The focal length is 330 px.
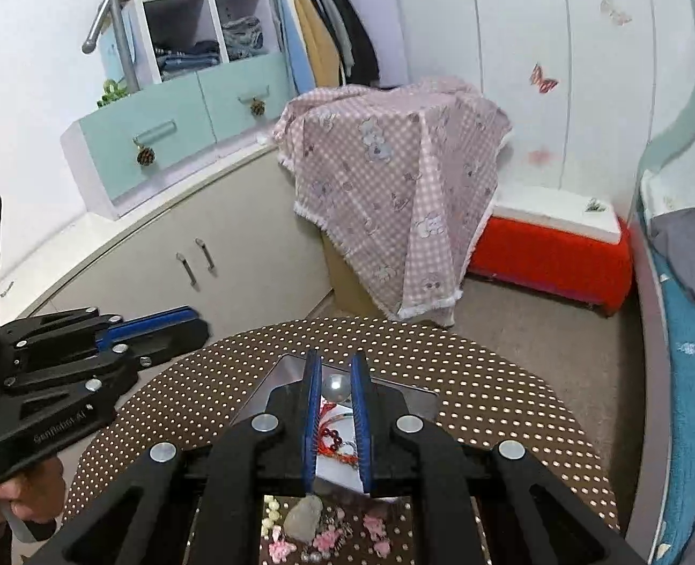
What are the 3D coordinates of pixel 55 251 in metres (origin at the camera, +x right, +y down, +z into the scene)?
(-0.814, -0.083, 0.655)

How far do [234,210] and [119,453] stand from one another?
743mm

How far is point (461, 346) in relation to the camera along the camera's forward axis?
34.4cm

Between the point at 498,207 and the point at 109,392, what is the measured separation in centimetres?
134.2

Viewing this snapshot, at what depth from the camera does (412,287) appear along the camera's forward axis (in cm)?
94.1

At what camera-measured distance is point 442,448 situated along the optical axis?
2.66 inches

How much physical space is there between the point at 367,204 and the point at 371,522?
2.889 feet

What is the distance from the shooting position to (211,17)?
27.60 inches

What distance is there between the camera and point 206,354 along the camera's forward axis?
1.281ft

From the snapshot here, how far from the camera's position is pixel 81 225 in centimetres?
76.8

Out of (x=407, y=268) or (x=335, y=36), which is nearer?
(x=407, y=268)

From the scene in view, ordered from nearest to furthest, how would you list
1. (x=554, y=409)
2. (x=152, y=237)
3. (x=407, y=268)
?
(x=554, y=409) < (x=152, y=237) < (x=407, y=268)

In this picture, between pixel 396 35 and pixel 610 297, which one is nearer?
pixel 610 297

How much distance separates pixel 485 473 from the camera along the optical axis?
0.06 metres

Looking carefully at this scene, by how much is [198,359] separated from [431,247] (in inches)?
26.21

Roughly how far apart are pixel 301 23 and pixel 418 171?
27.95 inches

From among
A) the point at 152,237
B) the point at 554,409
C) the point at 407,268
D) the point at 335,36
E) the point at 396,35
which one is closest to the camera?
the point at 554,409

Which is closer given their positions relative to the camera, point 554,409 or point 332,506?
point 332,506

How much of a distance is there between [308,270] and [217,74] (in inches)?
30.45

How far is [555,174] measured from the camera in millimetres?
1220

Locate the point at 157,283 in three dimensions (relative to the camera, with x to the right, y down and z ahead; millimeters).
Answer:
(-478, 4, 739)

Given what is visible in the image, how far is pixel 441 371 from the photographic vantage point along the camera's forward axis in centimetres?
32.4

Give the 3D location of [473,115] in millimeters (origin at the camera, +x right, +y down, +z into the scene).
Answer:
(441, -571, 980)
